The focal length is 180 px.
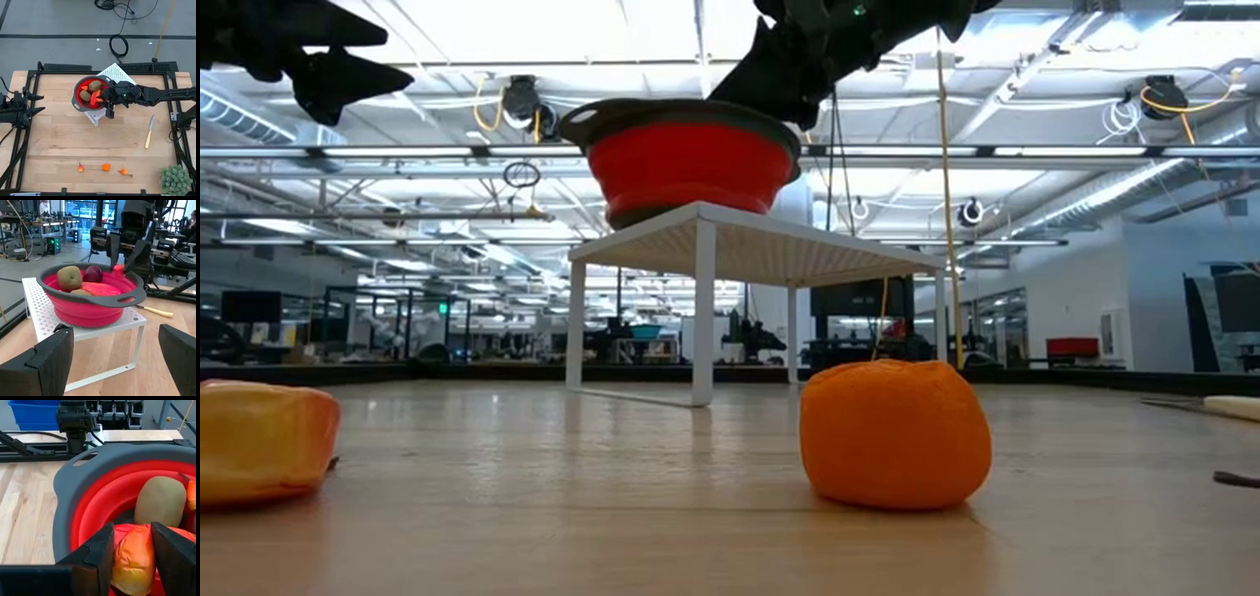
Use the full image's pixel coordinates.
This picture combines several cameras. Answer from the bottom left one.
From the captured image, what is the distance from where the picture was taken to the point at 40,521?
0.394 meters

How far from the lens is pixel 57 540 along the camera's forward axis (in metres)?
0.119

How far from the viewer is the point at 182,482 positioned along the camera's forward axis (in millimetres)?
194

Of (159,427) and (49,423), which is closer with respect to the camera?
(49,423)

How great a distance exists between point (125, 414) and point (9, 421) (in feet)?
5.050

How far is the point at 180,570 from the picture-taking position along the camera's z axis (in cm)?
6.4

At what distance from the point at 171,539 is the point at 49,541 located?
320 millimetres

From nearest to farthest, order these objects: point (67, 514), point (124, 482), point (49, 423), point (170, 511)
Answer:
point (67, 514) < point (170, 511) < point (124, 482) < point (49, 423)

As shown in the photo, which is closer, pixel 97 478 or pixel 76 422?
pixel 97 478

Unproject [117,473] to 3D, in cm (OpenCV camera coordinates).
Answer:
(2.2, -2.7, 19.3)

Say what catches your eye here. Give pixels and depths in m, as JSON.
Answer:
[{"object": "red-orange fruit", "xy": [133, 558], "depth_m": 0.089}]

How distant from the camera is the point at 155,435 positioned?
63.2 centimetres

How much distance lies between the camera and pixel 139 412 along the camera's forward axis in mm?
1987

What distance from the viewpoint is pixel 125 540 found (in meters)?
0.096

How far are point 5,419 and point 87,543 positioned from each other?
287.6 centimetres

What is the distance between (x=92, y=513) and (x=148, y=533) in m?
0.081

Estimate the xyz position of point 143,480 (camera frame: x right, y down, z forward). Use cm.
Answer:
(5.4, -2.0, 20.4)

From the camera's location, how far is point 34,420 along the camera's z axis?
6.511ft
